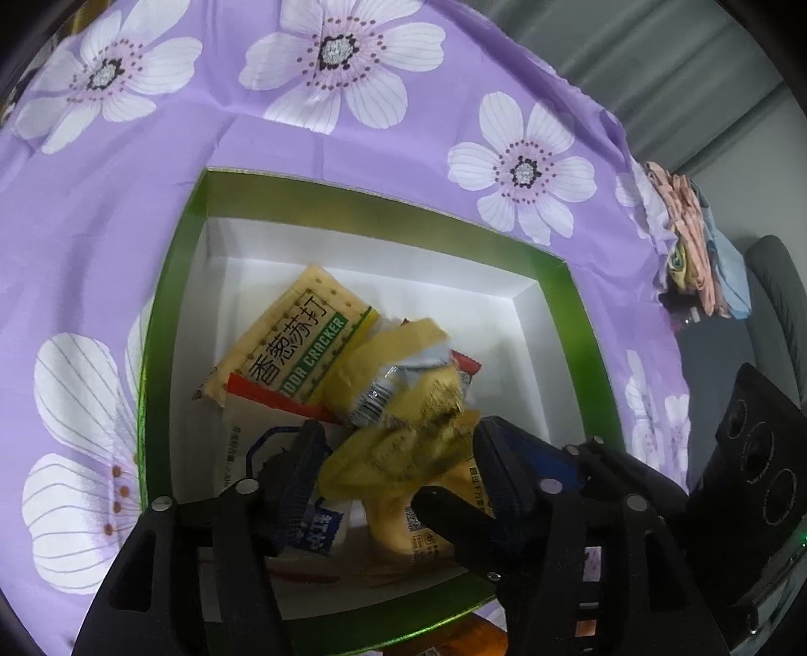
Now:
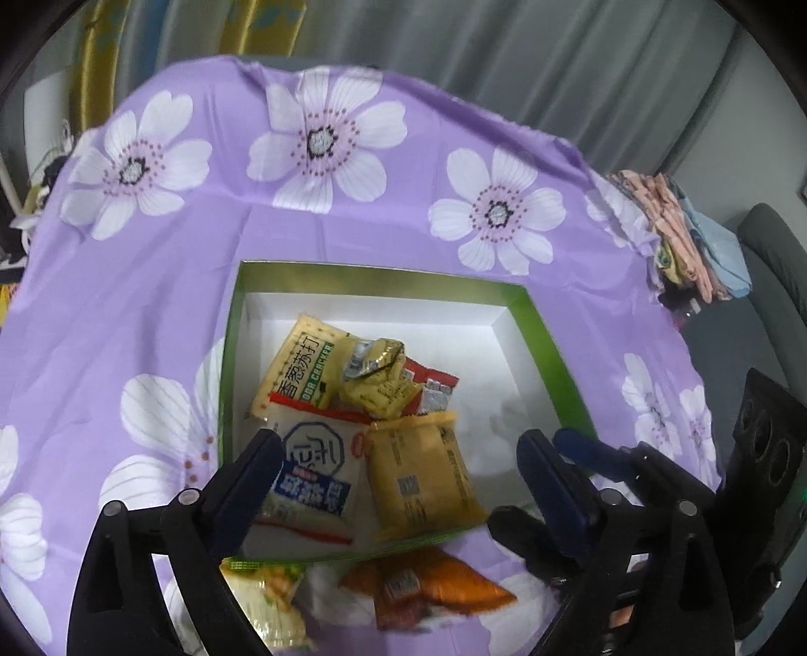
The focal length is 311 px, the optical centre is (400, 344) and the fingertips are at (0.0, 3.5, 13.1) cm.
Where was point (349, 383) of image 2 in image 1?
[357, 371]
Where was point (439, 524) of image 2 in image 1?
[447, 561]
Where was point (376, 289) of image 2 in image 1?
[382, 229]
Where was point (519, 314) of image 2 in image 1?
[552, 293]
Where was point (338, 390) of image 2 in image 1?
[339, 382]
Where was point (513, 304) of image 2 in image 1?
[544, 279]
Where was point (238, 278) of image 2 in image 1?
[195, 193]
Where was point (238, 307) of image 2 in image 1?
[190, 237]
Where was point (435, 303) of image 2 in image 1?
[452, 259]
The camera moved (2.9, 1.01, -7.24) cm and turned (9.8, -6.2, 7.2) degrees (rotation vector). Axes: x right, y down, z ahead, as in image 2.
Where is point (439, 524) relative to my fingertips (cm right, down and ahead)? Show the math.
Same point in image 1: (447, 561)
Lens distortion: too large to triangulate
Depth ≈ 17.6 cm
Right of the camera ≈ 2.5 cm
Down from the camera ≈ 11.6 cm
From the fingertips = (right, down, depth) - fingertips = (2.5, 11.6, 17.6) - (0.0, 3.5, 13.1) = (2.5, 8.1, 4.5) cm
If I closed now, would that point be between the fingertips? no
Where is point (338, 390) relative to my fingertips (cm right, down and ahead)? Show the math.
Same point in image 1: (339, 382)
Lens distortion: small
Without the rotation = (339, 382) rotated by (-9.8, 6.2, -7.2) degrees = (380, 442)
Parallax in y = 442 - 390 = 52 px
Pixels from centre = 442 - 344 = 98 px
Depth = (focal length * move down - pixels from centre * move ahead) / parallax = (311 * 1.01 - 98 * (-7.24)) / 52 = (314.11 - (-709.52)) / 52 = 1023.63 / 52 = 19.7 cm
Right of the camera = (x - centre x) * depth / focal length = (338 - 400) * 19.7 / 311 = -3.9 cm
Down from the camera = (y - centre y) * depth / focal length = (390 - 344) * 19.7 / 311 = 2.9 cm
From the fingertips = (right, down, depth) - fingertips = (-3.9, 2.9, 19.7) - (0.0, 3.5, 13.1) = (-3.9, -0.6, 6.6) cm
If I closed now, would that point be between the fingertips? no
